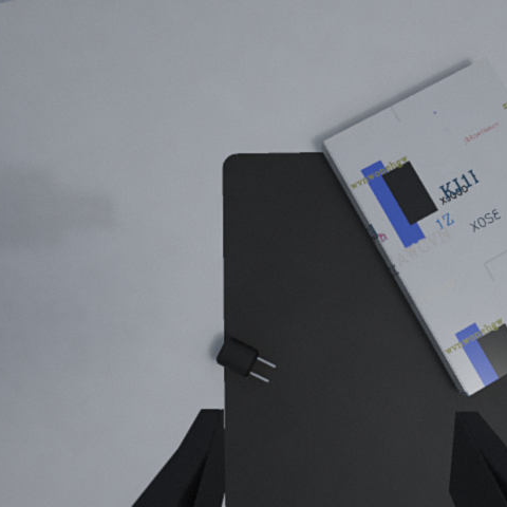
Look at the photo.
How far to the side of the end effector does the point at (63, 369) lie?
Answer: Something like 0.202 m left.
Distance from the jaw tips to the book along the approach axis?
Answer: About 0.320 m.
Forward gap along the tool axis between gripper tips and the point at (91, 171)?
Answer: Close to 0.345 m.
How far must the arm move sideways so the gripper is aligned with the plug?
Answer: Around 0.058 m left.
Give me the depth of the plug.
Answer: Maybe 0.426 m.
